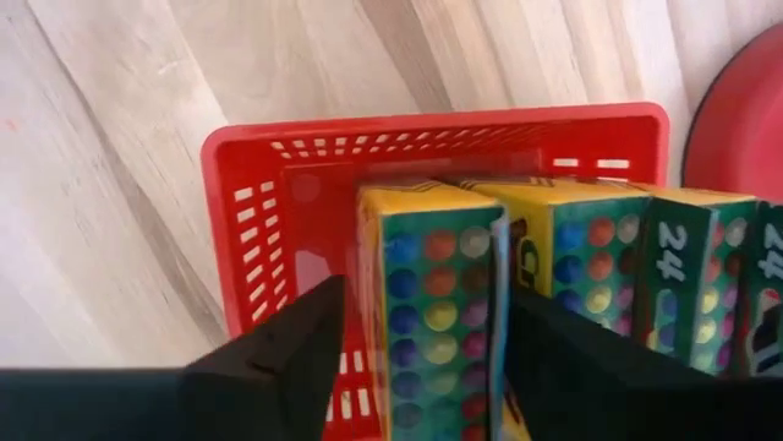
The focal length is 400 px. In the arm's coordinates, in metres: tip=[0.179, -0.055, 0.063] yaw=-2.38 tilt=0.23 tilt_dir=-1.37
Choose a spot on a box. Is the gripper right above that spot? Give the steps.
Box: at (433, 227)
Going straight down, the gripper lands at: (426, 290)
Gap right in the image ~ -0.005 m
Gap up in the image ~ 0.023 m
Image right, in the arm's axes = (cos(yaw), sin(yaw)) = (cos(-2.38), sin(-2.38)) = (-0.724, -0.690)
Image up, in the arm's axes = (-sin(yaw), cos(yaw)) = (0.690, -0.724)
Move = gap right * image right + gap up * image up = -0.005 * (-0.724, -0.690) + 0.023 * (0.690, -0.724) = (0.019, -0.013) m
New position = tip + move = (0.179, -0.055) + (0.019, -0.013) = (0.198, -0.068) m
Length of the move = sqrt(0.019**2 + (-0.013)**2) = 0.023 m
Lined up (within 0.02 m)? 0.023 >= 0.02, so no
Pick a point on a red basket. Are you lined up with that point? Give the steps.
Red basket: at (286, 167)
Going straight down, the gripper lands at: (426, 290)
Gap right in the image ~ -0.045 m
Gap up in the image ~ 0.032 m
Image right, in the arm's axes = (cos(yaw), sin(yaw)) = (cos(-2.38), sin(-2.38)) = (-0.724, -0.690)
Image up, in the arm's axes = (-sin(yaw), cos(yaw)) = (0.690, -0.724)
Move = gap right * image right + gap up * image up = -0.045 * (-0.724, -0.690) + 0.032 * (0.690, -0.724) = (0.055, 0.008) m
New position = tip + move = (0.179, -0.055) + (0.055, 0.008) = (0.234, -0.047) m
Length of the move = sqrt(0.055**2 + 0.008**2) = 0.056 m
Lined up (within 0.02 m)? 0.056 >= 0.02, so no
